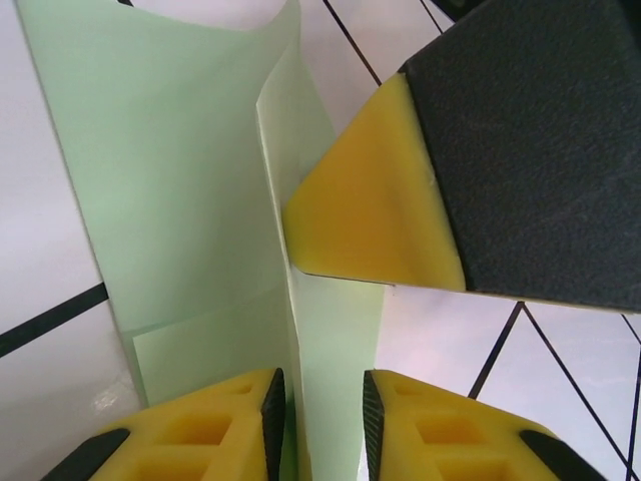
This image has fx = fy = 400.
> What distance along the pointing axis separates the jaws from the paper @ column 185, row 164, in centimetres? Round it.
4 centimetres
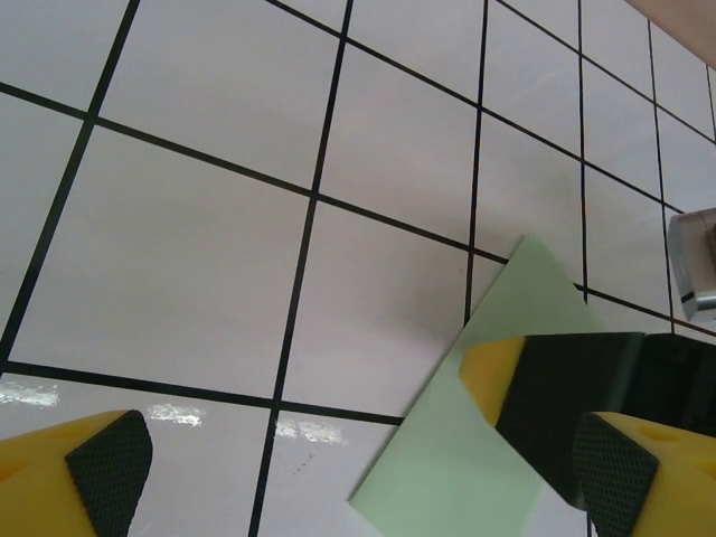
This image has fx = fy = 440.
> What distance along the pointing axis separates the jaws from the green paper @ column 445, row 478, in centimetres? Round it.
8 centimetres
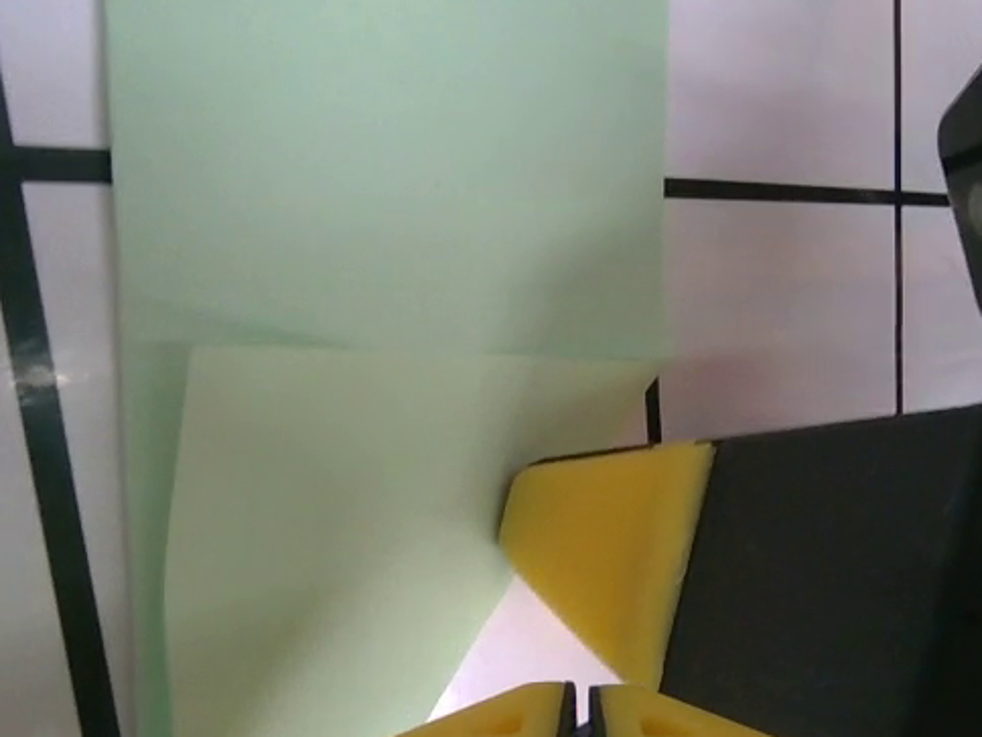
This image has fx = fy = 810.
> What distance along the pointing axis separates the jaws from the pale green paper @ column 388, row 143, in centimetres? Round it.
5 centimetres
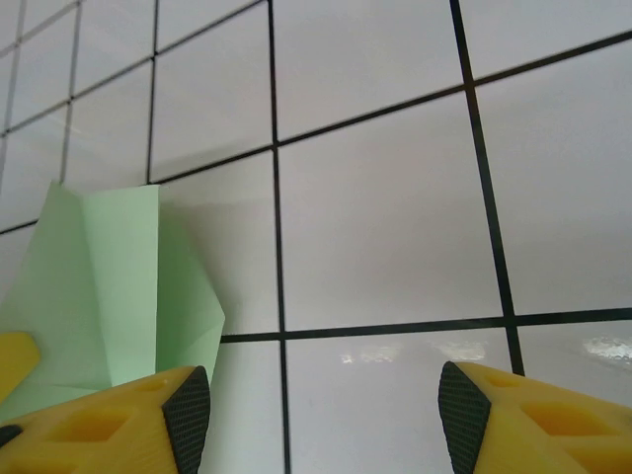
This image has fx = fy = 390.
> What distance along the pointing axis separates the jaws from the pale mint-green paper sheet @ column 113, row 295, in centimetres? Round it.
9 centimetres
